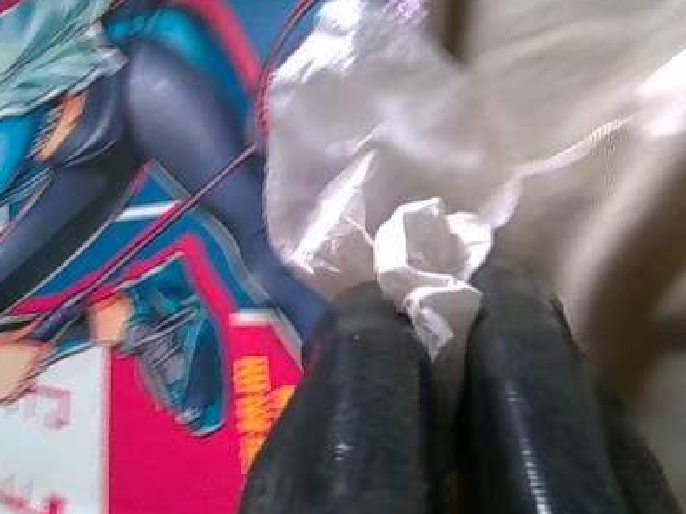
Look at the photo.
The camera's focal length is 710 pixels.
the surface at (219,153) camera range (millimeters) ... 139
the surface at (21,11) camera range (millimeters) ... 192
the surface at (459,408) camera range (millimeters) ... 78
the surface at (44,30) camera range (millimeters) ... 185
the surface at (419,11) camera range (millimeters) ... 124
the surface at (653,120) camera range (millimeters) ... 106
